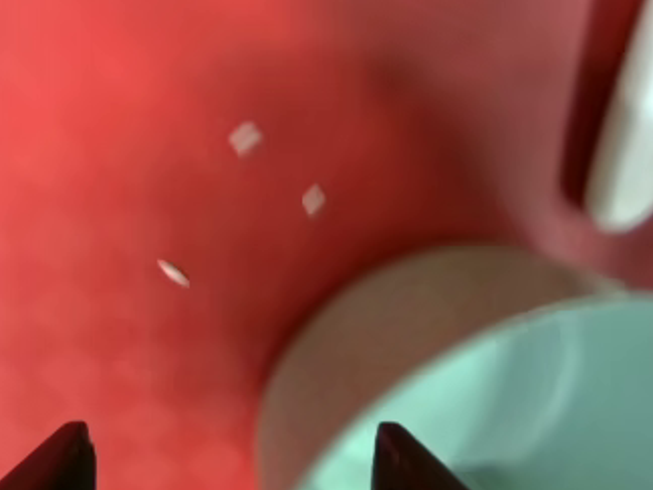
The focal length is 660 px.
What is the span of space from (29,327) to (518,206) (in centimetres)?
12.1

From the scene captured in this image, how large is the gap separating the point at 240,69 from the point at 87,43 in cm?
3.0

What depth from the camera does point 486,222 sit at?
16.9 centimetres

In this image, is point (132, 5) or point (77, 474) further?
point (132, 5)

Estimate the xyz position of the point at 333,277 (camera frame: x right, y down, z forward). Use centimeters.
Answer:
(0.1, 0.8, 16.0)

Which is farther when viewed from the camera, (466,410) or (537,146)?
(466,410)

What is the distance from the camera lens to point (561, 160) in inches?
6.59

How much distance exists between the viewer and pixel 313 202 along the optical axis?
149 millimetres

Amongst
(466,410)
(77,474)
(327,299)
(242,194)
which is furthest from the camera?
(466,410)

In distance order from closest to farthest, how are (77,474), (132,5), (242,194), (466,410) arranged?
(77,474) < (132,5) < (242,194) < (466,410)

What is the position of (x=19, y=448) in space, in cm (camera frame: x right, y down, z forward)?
(-7.5, 5.0, 15.3)

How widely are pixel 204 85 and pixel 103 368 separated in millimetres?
71

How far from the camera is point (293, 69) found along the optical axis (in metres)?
0.13

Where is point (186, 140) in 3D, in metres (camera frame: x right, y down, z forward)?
(-0.029, -0.022, 0.132)

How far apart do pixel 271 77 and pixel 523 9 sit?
57 mm

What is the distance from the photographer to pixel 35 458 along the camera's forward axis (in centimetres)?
7.6

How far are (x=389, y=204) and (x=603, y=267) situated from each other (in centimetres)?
7.1

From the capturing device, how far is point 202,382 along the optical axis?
162 mm

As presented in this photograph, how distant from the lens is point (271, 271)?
0.503 feet

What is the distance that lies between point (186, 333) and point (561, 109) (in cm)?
10.3

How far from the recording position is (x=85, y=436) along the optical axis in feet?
0.28

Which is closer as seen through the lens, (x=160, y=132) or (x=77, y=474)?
(x=77, y=474)

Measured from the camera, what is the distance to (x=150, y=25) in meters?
0.12
